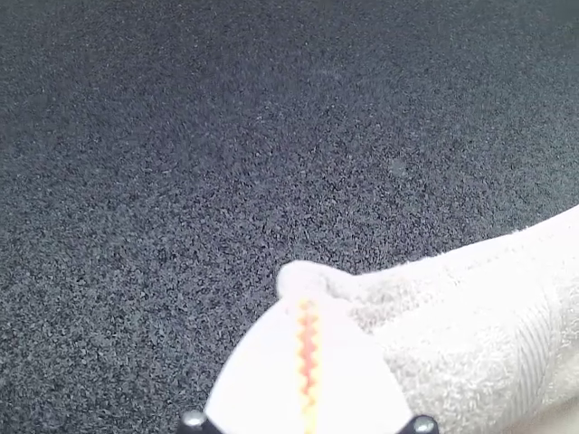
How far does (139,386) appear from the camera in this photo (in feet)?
0.642

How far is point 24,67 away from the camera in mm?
300

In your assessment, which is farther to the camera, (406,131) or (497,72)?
(497,72)

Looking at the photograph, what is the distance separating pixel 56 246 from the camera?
0.226 m

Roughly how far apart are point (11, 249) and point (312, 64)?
0.238 metres

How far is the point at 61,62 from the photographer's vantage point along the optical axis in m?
0.307

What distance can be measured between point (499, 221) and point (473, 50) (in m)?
0.192

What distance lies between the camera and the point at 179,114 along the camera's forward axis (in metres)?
0.292

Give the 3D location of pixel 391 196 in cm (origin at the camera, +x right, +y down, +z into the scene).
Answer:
(4.3, -1.6, 28.0)

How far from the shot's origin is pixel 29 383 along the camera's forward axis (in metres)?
0.183

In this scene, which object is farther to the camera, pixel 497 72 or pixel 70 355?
pixel 497 72

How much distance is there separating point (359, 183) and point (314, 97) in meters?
0.076

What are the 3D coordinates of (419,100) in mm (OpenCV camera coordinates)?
(73, -88, 337)

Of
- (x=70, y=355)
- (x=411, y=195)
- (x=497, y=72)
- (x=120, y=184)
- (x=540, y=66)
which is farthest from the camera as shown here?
(x=540, y=66)

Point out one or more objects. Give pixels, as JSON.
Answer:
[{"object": "towel", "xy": [480, 353]}]

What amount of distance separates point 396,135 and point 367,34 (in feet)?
0.386

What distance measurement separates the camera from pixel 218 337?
0.709 ft

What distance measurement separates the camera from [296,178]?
277 mm
